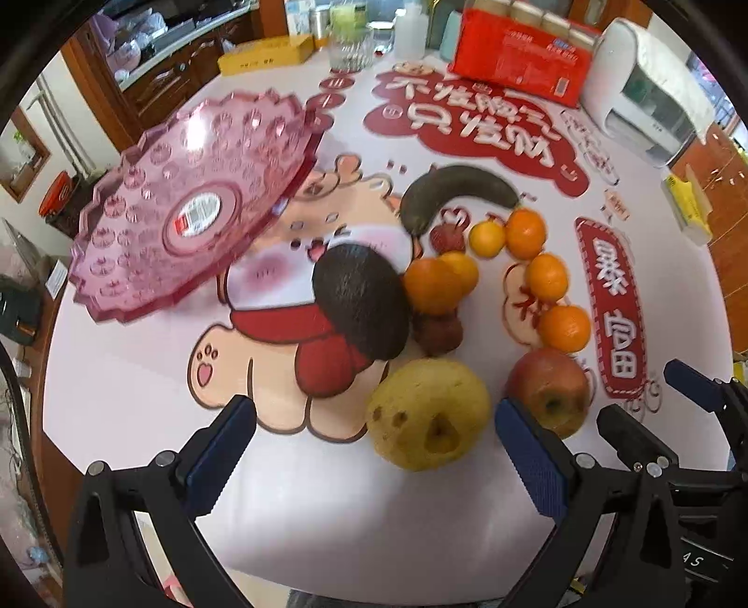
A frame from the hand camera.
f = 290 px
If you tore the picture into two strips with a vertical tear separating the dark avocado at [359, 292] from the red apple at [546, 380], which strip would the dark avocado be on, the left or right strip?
Left
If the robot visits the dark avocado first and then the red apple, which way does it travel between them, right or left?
Right
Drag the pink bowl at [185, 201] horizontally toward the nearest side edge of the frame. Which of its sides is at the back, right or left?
Right
